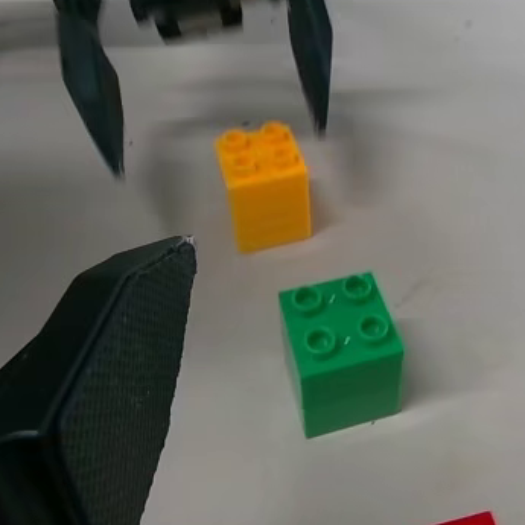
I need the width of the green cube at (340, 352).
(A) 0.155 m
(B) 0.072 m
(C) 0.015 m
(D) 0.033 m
(D)
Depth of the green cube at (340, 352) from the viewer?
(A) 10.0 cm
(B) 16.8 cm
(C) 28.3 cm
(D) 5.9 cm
(B)
